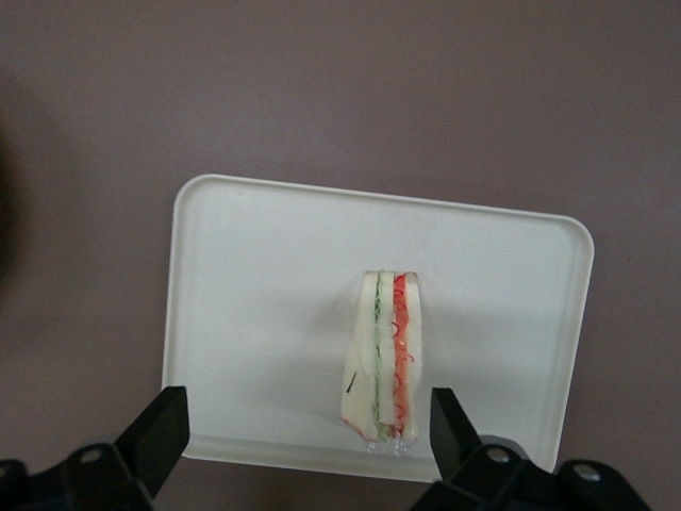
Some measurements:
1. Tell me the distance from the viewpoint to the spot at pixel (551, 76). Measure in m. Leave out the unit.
0.365
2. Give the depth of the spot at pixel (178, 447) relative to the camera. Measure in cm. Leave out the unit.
14.1
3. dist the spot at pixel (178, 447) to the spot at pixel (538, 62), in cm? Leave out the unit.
40.1
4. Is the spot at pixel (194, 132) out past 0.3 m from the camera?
yes
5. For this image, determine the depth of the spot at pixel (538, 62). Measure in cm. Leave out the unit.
36.4
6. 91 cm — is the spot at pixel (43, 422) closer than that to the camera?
yes
